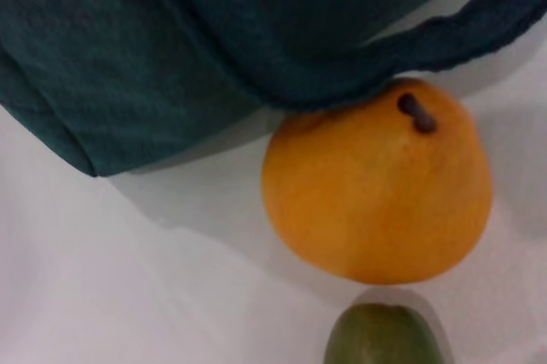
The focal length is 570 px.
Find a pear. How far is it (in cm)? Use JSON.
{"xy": [376, 185], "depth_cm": 17.2}
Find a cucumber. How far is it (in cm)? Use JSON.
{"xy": [383, 350], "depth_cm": 17.6}
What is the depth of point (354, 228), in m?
0.179
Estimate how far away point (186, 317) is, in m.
0.221
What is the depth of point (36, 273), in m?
0.235
